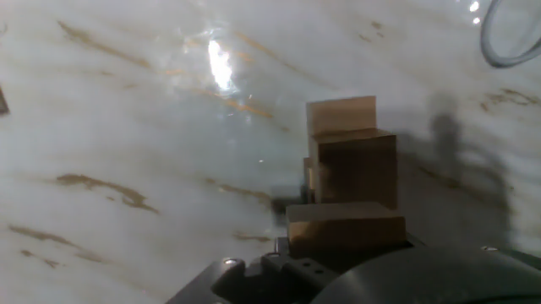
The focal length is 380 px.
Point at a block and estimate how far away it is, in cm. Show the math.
Location: (341, 115)
Edges: (307, 119), (375, 111)
Apparent size = sqrt((375 - 307)**2 + (119 - 111)**2) = 68 px
Physical size ~ 6.1 cm
Distance from the camera = focal length * physical size / apparent size = 380 * 6.1 / 68 = 34.1 cm
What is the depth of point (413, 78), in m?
0.397
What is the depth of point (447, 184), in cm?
41.7
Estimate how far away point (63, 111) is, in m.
0.389
